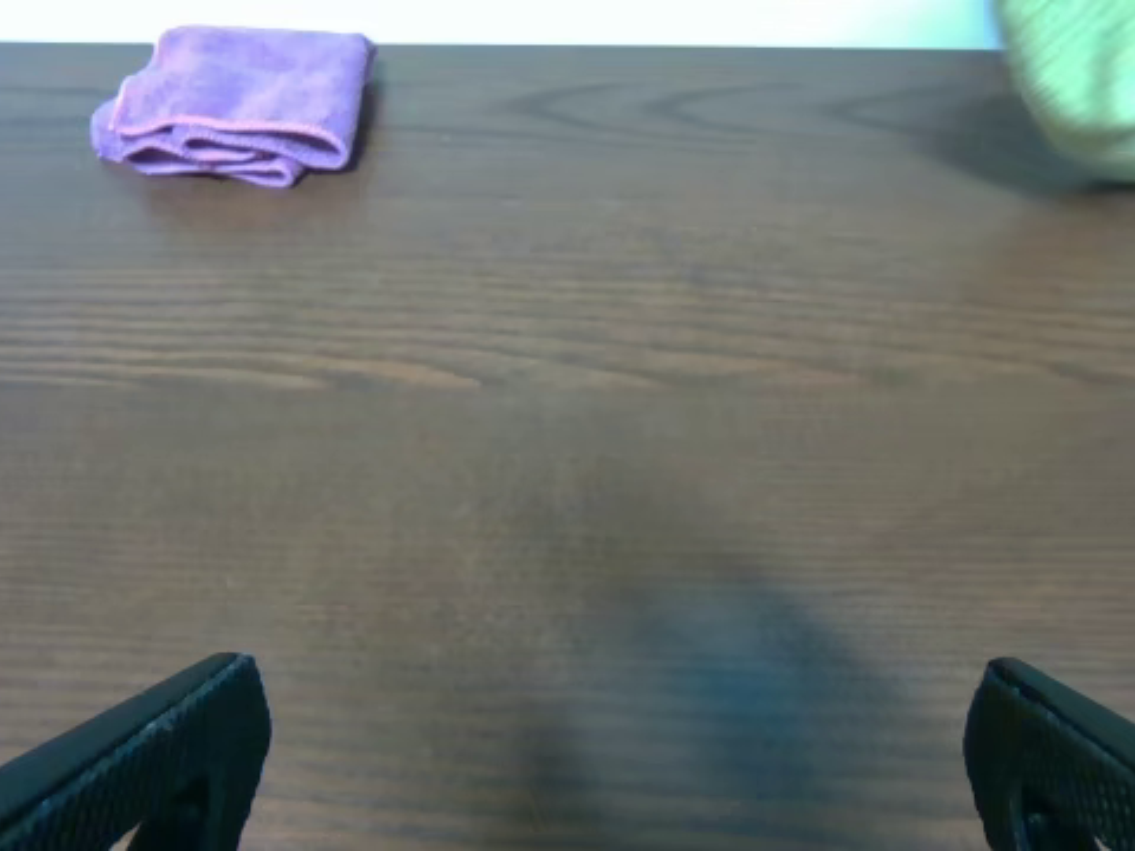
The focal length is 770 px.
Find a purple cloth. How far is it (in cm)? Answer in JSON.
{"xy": [235, 107], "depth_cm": 40.3}
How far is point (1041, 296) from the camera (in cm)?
35.9
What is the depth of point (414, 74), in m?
0.512
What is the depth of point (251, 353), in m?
0.323
